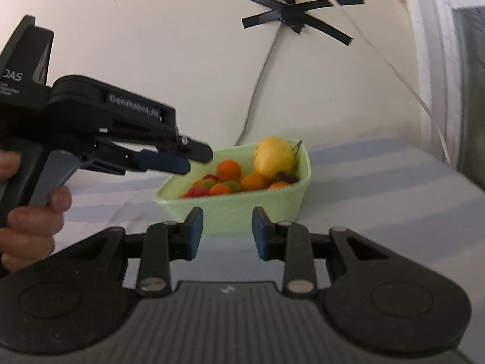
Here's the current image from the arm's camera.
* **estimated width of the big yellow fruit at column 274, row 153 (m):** 0.053
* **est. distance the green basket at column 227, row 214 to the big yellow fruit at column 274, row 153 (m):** 0.110
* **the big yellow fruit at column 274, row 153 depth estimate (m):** 0.311
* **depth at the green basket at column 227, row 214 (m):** 0.241
